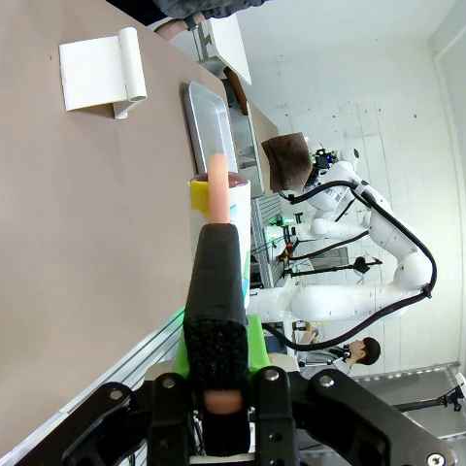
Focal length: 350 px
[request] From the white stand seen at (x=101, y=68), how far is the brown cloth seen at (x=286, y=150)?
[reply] 0.542 m
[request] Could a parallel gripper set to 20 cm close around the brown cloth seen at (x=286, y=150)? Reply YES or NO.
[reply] YES
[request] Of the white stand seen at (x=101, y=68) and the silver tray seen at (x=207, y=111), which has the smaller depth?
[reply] the white stand
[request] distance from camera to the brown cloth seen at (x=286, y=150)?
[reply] 0.849 m
